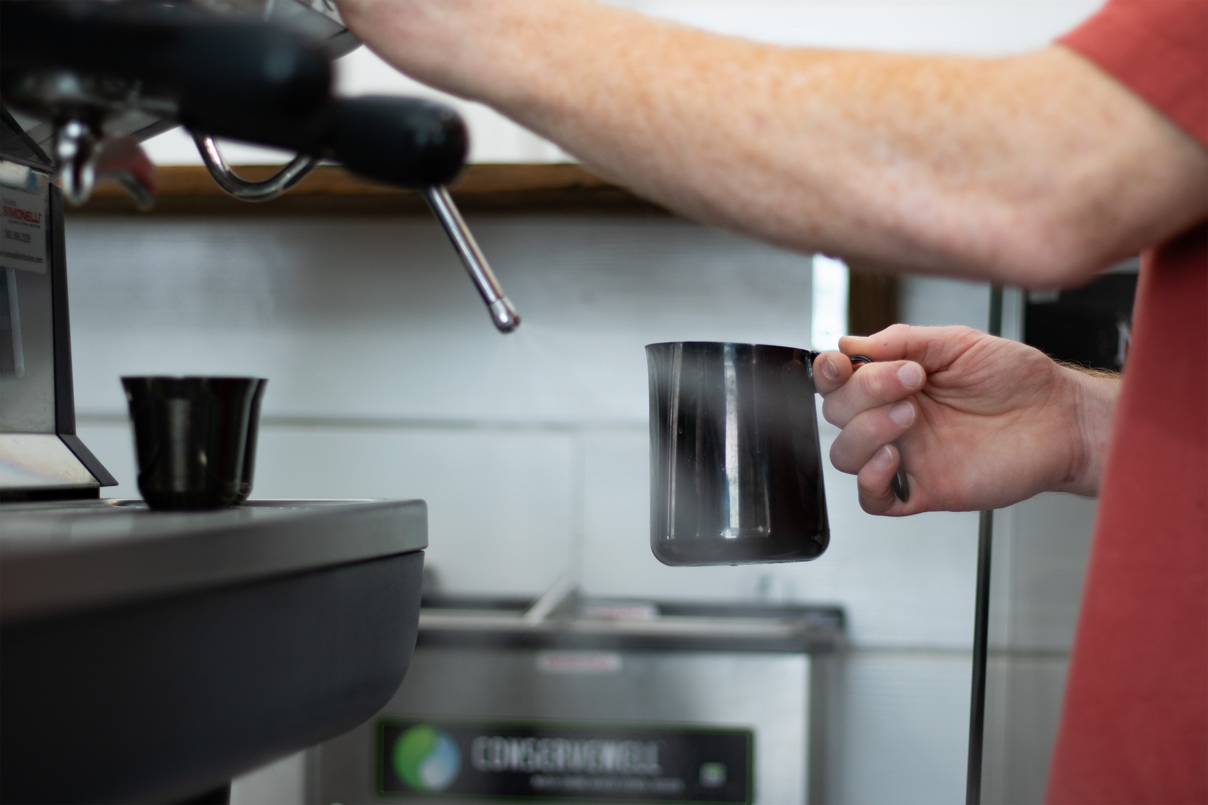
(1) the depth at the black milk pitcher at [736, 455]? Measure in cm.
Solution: The camera is 76.0 cm from the black milk pitcher at [736, 455].
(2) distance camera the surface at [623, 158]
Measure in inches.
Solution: Approximately 25.4 in.
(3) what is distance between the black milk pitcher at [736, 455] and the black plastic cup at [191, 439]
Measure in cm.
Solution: Around 26.9 cm.
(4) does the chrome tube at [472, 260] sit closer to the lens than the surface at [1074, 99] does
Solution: No.
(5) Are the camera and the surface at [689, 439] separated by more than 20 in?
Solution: Yes.
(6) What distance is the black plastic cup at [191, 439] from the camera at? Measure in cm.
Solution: Approximately 68.1 cm.
